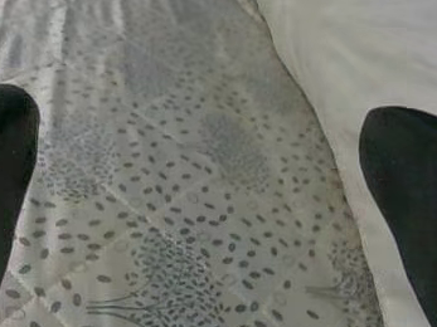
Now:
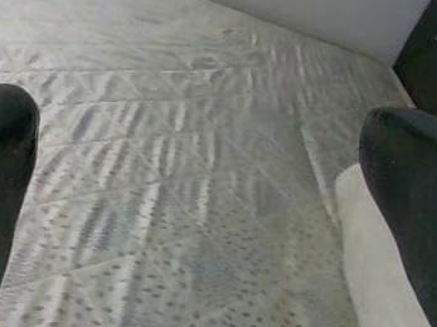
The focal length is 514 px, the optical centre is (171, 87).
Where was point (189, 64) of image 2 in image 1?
out of view
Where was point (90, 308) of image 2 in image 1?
hidden
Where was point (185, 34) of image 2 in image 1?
out of view
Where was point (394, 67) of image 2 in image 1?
out of view
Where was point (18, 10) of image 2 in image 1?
out of view
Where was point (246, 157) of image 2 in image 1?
out of view
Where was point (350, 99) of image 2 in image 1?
out of view
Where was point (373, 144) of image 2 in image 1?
on the gripper
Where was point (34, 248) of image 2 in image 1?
out of view
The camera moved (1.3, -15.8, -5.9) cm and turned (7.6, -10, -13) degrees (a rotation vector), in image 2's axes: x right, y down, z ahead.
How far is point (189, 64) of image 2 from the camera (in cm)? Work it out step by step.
Same point in image 1: out of view, so can't triangulate
Depth ≈ 103.9 cm
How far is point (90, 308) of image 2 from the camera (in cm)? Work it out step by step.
Same point in image 1: hidden, so can't triangulate
Depth ≈ 50.3 cm
